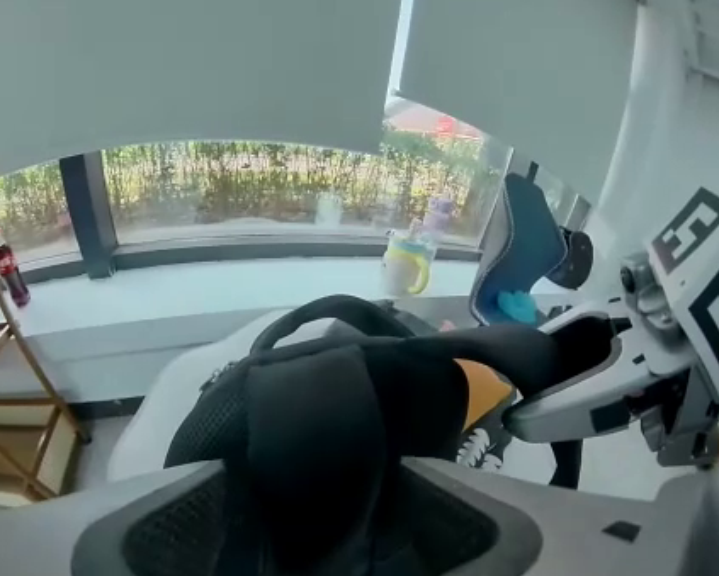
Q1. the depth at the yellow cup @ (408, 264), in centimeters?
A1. Roughly 79.3 cm.

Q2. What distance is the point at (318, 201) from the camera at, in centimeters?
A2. Estimated at 97.4 cm.

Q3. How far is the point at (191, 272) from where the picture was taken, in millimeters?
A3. 703 mm, roughly.

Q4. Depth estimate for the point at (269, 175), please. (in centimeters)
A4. Estimated at 84.5 cm.

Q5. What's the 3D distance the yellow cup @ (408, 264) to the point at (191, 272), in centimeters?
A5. My estimate is 67.6 cm.

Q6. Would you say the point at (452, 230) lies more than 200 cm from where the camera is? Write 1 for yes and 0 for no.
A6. 0

